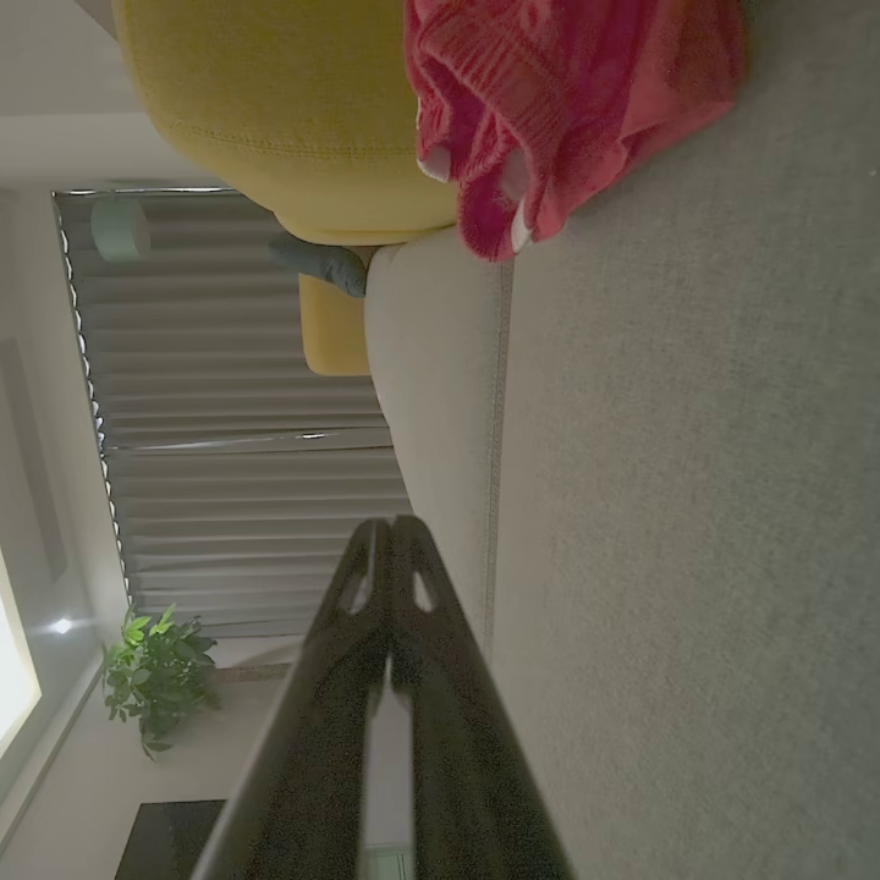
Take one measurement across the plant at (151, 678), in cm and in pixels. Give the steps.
Actual size: about 66.8 cm
Endpoints: (110, 712), (203, 635)
Size in the image = sqrt((203 - 110)^2 + (712 - 635)^2) = 121 px
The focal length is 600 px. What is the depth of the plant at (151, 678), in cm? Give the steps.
Depth = focal length * actual size / size in the image = 600 * 66.8 / 121 = 331.2 cm
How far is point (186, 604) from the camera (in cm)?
436.6
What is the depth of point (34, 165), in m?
2.483
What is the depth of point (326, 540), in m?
4.260
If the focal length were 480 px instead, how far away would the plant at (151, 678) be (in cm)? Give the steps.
Depth = focal length * actual size / size in the image = 480 * 66.8 / 121 = 265.0 cm
